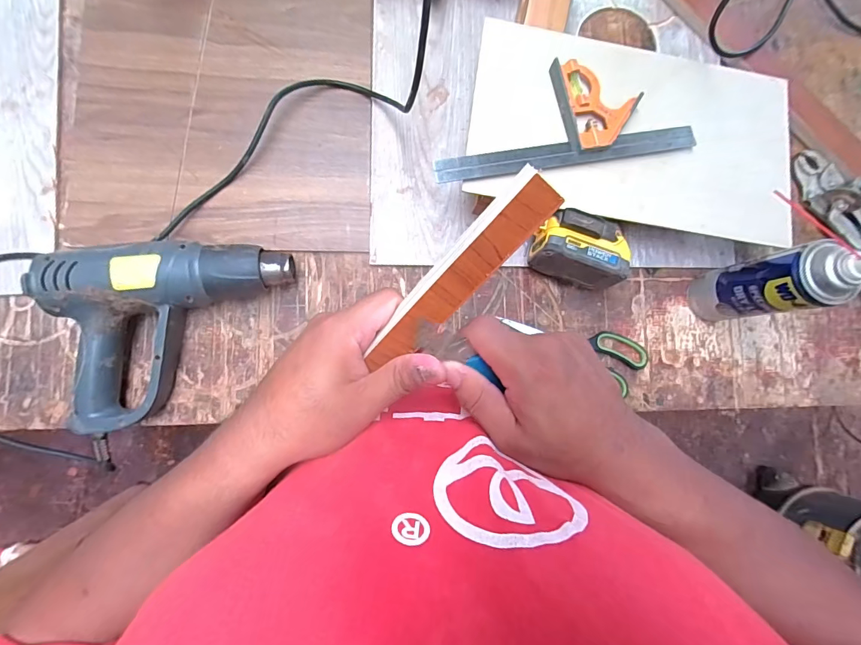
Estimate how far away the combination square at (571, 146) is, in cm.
45.7
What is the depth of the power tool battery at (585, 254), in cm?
46.8
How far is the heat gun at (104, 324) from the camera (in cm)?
46.1
